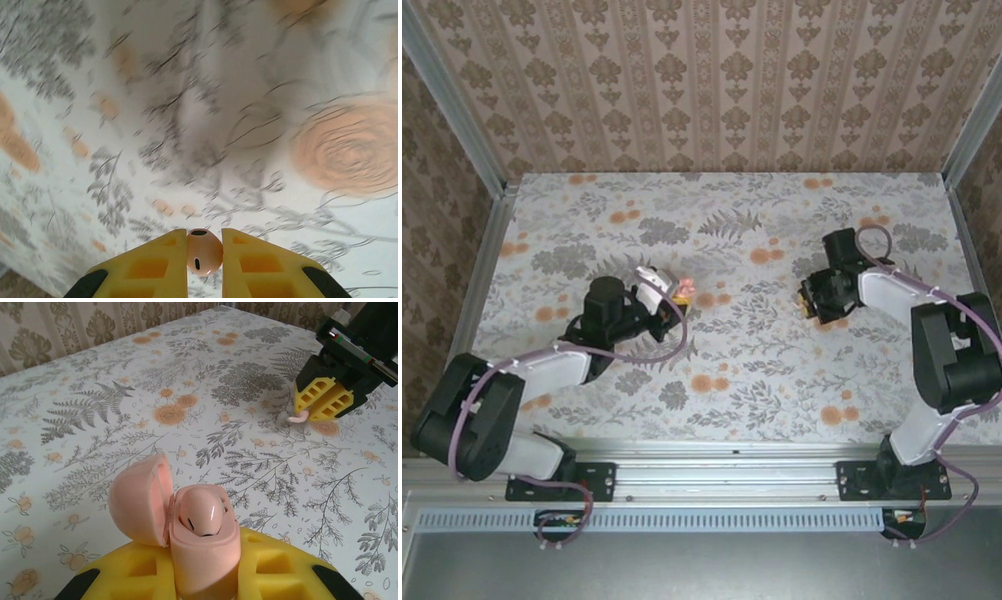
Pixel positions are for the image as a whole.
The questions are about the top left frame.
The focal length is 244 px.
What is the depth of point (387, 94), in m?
0.07
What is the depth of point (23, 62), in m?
0.12
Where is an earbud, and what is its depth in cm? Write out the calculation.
Location: (204, 251)
Edge pixels: (205, 229), (205, 276)
Size in pixels = 276 - 229 = 47 px
Physical size ≈ 1.6 cm
Depth = focal length · physical size / size in pixels = 244 · 1.6 / 47 = 8.3 cm
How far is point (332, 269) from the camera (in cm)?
12.0
